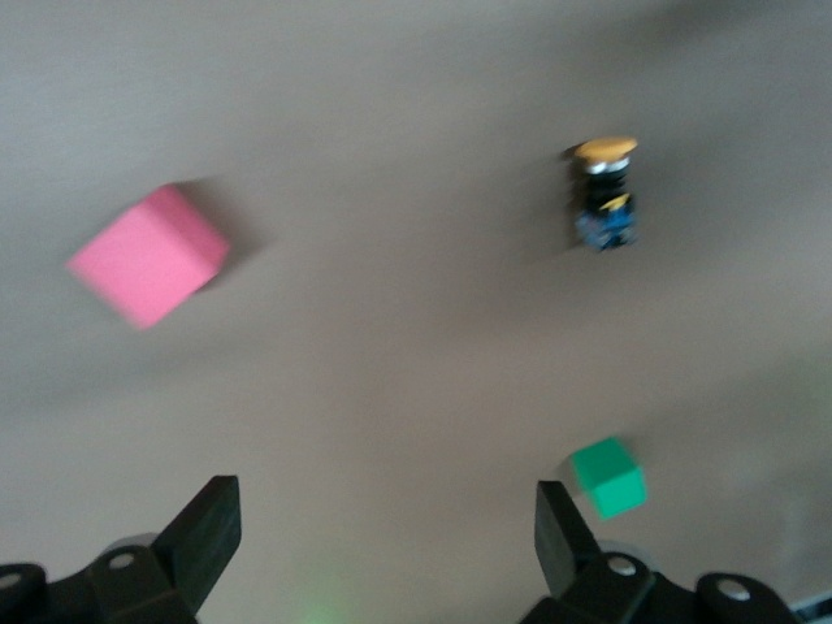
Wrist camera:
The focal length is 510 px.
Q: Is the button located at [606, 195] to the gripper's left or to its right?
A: right
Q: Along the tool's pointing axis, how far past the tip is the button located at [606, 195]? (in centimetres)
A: approximately 22.5 cm
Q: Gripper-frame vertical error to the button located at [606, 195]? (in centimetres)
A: 13.4 cm up
